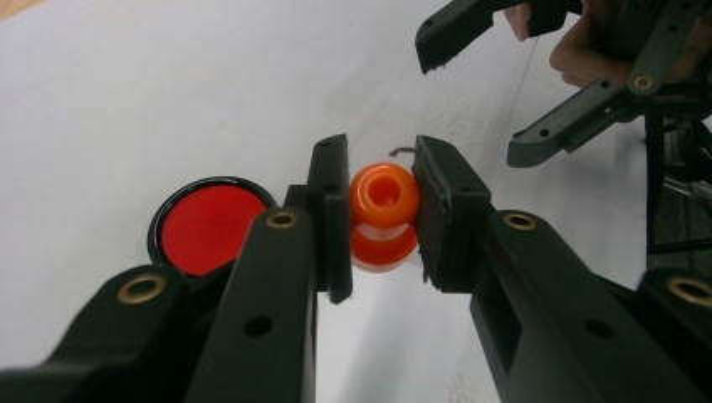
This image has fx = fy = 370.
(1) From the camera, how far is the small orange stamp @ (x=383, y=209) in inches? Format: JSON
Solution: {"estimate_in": 4.1}
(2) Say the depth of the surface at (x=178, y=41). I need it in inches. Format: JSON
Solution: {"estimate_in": 11.6}
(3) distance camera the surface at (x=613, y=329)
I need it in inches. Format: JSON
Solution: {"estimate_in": 2.1}
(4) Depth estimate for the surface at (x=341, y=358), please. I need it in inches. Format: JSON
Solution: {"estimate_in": 6.9}
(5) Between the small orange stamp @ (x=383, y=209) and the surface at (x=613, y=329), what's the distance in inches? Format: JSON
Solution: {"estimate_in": 2.4}
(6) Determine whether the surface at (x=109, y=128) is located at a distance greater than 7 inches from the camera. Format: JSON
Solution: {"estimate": true}
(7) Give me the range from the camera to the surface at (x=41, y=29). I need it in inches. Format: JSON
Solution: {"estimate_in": 11.1}
